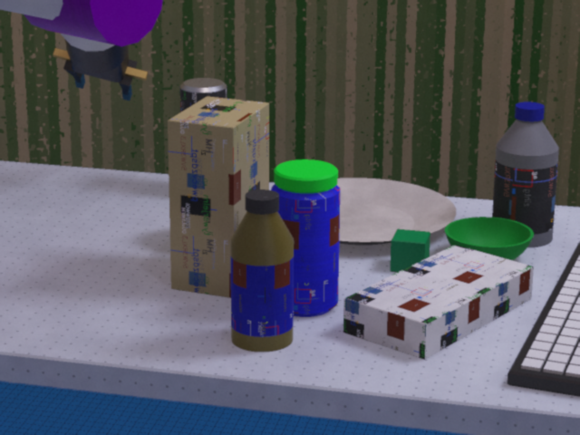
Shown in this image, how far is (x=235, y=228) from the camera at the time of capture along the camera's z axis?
1443 millimetres

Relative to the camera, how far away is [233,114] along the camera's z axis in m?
1.45

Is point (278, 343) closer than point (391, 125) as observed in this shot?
Yes

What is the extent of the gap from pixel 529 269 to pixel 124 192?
0.53 metres

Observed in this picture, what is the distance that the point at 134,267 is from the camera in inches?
60.62

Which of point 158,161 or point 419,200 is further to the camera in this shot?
point 158,161

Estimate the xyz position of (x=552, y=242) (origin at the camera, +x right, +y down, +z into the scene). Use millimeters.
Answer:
(281, 27, 1617)

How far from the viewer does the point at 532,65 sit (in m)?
4.07

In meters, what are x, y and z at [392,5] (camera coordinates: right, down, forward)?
(0.268, -0.551, 3.935)

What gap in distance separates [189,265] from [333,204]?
0.17 m

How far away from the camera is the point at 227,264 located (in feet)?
4.77

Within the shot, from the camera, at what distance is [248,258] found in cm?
132.2

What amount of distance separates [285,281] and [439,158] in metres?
2.81

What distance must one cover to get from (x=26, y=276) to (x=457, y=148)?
8.854ft

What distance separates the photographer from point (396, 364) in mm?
1327

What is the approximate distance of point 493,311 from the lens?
1.41 m

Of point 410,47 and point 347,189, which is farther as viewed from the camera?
point 410,47
